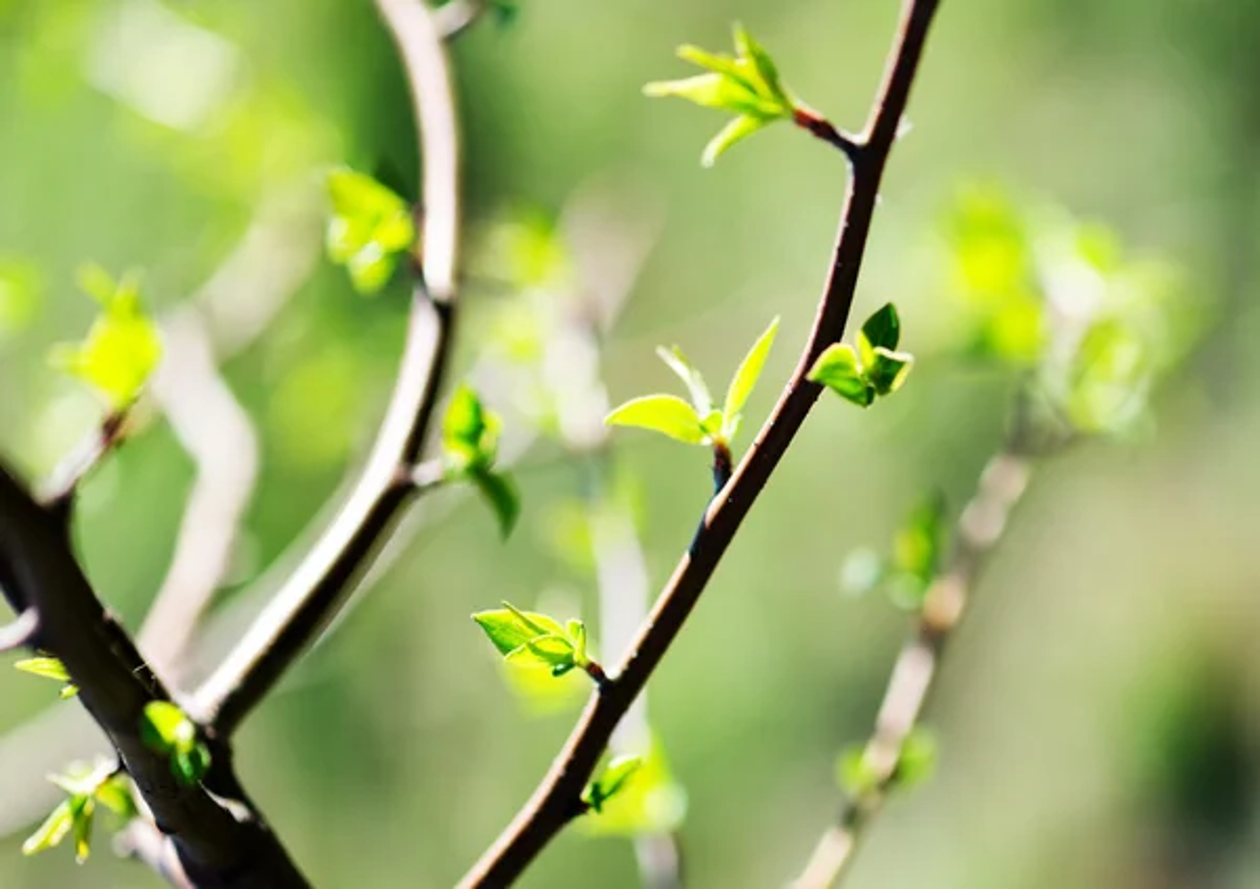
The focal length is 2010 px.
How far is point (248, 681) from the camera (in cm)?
30.1
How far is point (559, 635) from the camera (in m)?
0.28
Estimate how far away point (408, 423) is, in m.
0.33
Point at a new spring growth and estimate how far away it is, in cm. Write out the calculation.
Location: (744, 95)
Endpoints: (652, 83), (851, 143)
Apparent size = sqrt((851 - 652)**2 + (143 - 83)**2) = 208 px
Physical size ~ 2.8 cm
Depth = focal length * physical size / apparent size = 2010 * 2.8 / 208 = 27.1 cm
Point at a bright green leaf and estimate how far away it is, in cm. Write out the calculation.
Location: (114, 343)
Endpoints: (103, 272), (114, 408)
Apparent size = sqrt((114 - 103)**2 + (408 - 272)**2) = 136 px
Physical size ~ 2.1 cm
Depth = focal length * physical size / apparent size = 2010 * 2.1 / 136 = 31.0 cm
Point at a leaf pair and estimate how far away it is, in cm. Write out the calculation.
Location: (702, 402)
Endpoints: (610, 425), (773, 343)
Apparent size = sqrt((773 - 610)**2 + (425 - 343)**2) = 182 px
Physical size ~ 2.5 cm
Depth = focal length * physical size / apparent size = 2010 * 2.5 / 182 = 27.6 cm
